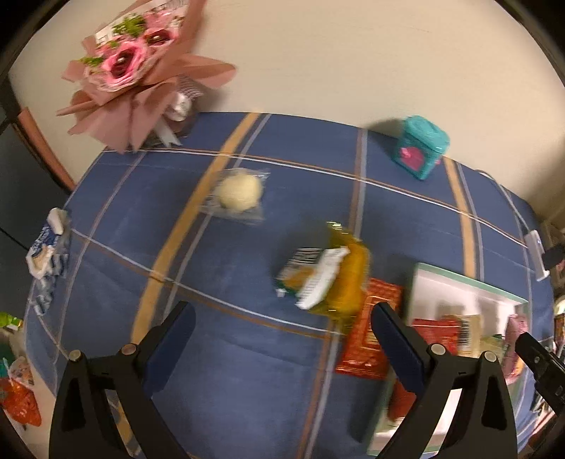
Quick one: is the round pale snack under 3 cm wide? (yes/no) Answer: No
What distance separates the round pale snack seen at [240, 191] from the red packet seen at [363, 359]? Measure in cm. Answer: Roughly 24.3 cm
Please tell me the depth of the red packet seen at [363, 359] as seen from the camera. Measure in cm. Answer: Roughly 19.7 cm
